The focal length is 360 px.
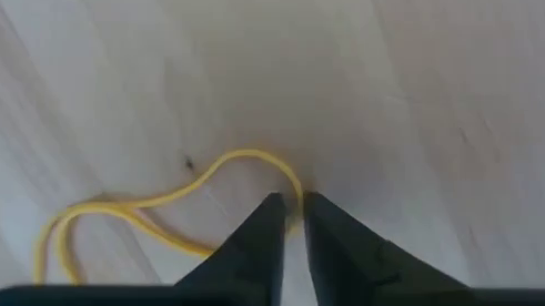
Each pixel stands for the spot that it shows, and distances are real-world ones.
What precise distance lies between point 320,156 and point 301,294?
0.044 meters

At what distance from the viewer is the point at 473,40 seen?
3.33 inches

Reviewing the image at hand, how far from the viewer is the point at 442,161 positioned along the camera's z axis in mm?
94

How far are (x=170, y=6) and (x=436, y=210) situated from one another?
0.087 m

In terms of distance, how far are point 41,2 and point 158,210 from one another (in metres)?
0.063

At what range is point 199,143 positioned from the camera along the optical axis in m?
0.097

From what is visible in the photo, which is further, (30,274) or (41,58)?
(30,274)

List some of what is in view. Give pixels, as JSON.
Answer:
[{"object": "yellow rubber band", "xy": [147, 211]}]

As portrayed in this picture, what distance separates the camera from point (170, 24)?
8.8cm

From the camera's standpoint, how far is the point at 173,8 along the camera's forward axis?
8.7 centimetres

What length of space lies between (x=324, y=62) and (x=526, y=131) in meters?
0.053

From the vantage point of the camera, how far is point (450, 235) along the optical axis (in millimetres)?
100

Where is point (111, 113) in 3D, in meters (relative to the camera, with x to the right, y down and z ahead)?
(-0.044, -0.011, 0.096)

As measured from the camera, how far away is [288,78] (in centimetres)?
9.0

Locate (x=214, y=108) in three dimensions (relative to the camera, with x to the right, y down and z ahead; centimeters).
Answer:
(-1.5, -1.2, 9.4)

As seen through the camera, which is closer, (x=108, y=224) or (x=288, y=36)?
(x=288, y=36)

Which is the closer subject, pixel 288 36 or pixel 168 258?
pixel 288 36

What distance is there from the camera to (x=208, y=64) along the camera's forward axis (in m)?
0.091
